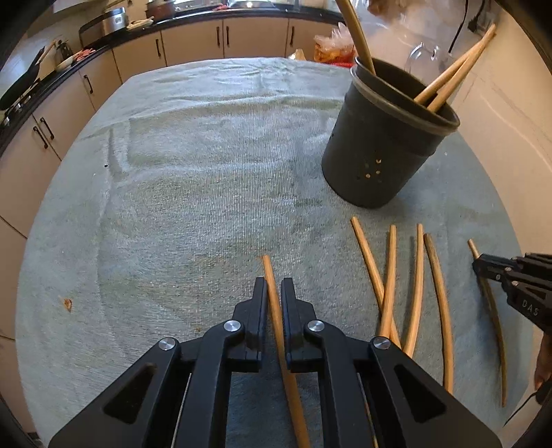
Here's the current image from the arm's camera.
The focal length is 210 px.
Is the distance from the camera to the point at (400, 195) greater than the distance to the point at (115, 190)?
Yep.
Is the distance from the camera to the point at (279, 193) greater than the distance to the point at (272, 309)?
Yep.
Is the distance from the camera to the point at (308, 187) greater than the distance to the point at (365, 316)?
Yep.
What's the depth to the point at (121, 349)?
3.8 in.
